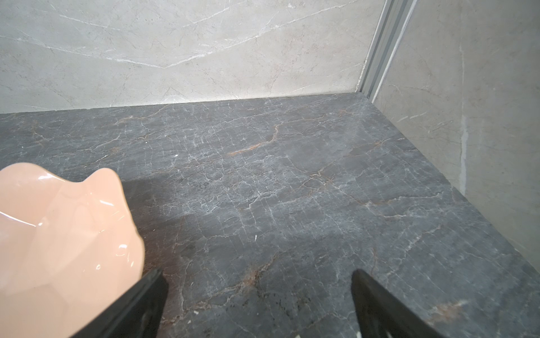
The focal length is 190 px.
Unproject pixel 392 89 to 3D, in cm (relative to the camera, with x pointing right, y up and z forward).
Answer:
(27.0, 15.2, 39.0)

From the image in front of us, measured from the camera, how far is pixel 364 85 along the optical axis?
43.4cm

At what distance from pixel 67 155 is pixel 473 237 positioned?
0.546 metres

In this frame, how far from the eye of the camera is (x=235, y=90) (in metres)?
0.418

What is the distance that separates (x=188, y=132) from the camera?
0.337m

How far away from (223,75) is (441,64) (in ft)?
1.243

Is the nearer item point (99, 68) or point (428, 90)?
point (428, 90)

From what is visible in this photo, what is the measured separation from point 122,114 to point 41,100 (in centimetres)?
17.6

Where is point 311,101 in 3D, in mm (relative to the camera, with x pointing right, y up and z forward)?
(106, 131, 402)

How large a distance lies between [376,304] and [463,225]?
8.80 inches

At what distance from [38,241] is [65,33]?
1.138 ft

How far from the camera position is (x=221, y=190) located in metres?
0.246

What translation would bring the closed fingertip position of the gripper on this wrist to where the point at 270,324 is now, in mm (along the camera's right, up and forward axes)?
(9, -68, 60)

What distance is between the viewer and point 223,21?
34.1cm

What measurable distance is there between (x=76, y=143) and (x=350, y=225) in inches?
17.23

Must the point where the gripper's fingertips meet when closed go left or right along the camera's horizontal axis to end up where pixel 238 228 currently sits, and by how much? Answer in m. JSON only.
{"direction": "left", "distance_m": 0.024}

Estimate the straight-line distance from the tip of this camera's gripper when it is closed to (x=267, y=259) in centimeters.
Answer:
10.0

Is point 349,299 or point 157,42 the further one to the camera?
point 157,42

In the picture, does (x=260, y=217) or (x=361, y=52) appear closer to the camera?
(x=260, y=217)

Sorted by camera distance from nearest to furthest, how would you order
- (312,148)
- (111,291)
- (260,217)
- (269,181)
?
(111,291)
(260,217)
(269,181)
(312,148)

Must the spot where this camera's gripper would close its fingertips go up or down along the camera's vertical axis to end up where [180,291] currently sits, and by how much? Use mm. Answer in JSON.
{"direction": "down", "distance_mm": 53}

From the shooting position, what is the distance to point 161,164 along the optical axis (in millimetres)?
282

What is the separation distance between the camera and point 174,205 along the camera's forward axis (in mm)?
232

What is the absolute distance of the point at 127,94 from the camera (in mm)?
398

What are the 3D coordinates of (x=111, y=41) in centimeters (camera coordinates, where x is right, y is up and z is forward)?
(-27.2, 21.5, 34.3)

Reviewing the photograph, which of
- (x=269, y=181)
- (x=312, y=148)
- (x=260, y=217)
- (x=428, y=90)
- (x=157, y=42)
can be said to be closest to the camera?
(x=260, y=217)

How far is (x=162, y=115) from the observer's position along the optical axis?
1.239ft
